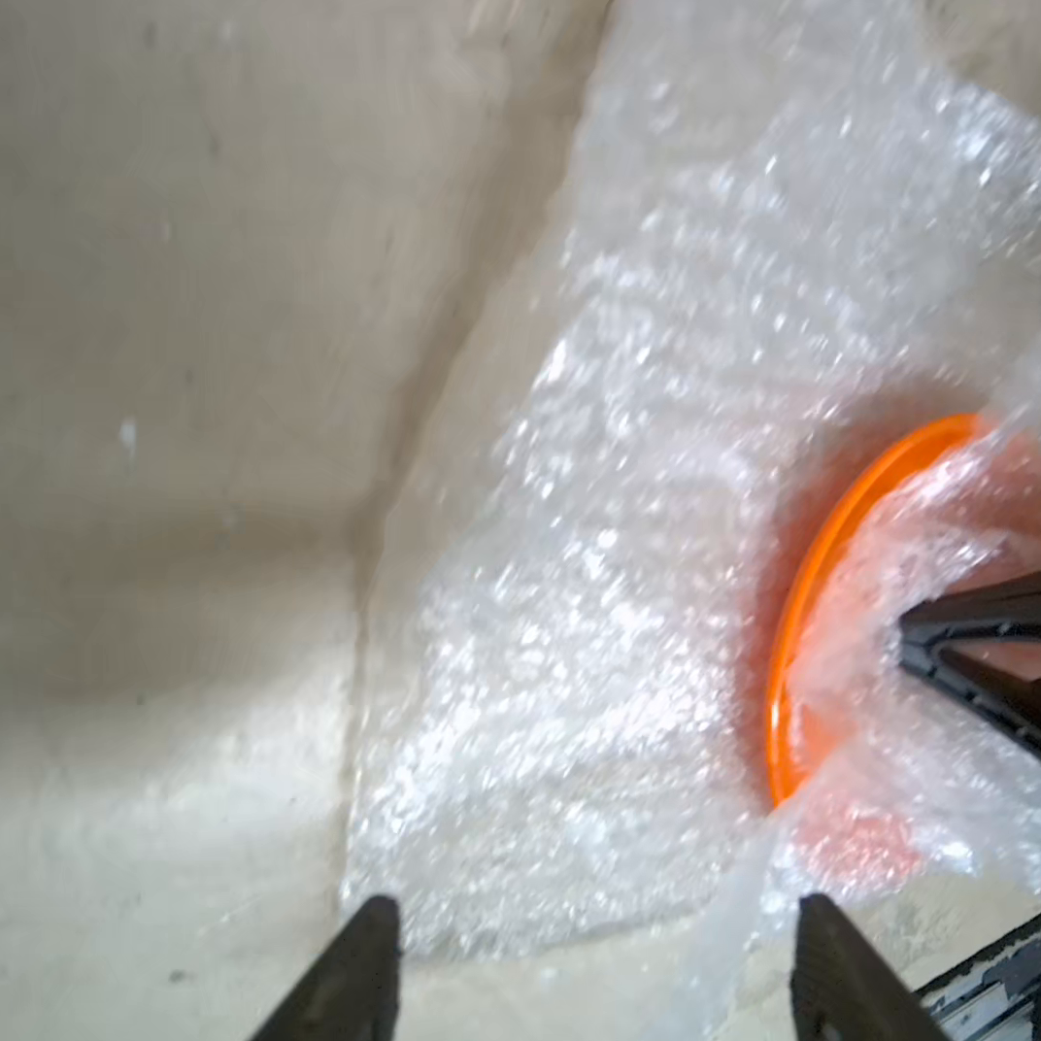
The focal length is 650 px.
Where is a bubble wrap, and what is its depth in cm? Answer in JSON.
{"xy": [826, 259], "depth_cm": 17.7}
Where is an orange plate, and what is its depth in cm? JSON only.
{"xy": [917, 453], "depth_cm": 20.7}
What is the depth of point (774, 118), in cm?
15.9
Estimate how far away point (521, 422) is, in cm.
14.4
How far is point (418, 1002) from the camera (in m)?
0.163
